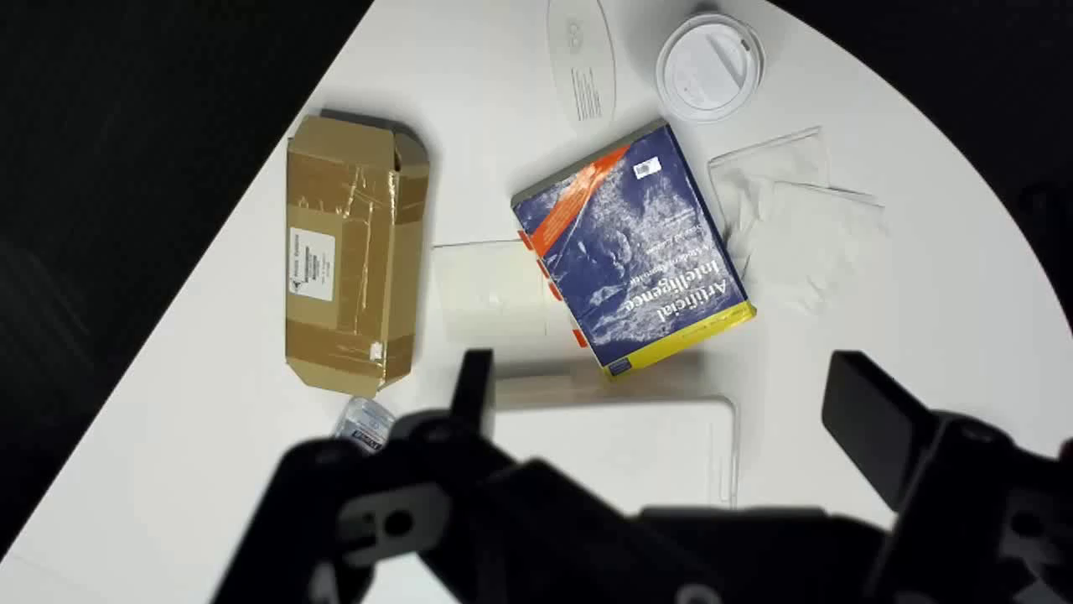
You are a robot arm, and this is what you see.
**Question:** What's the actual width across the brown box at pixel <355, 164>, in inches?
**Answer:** 5.5 in

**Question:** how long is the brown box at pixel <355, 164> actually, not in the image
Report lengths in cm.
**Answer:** 30.5 cm

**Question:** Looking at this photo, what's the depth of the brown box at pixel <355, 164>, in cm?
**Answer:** 61.6 cm

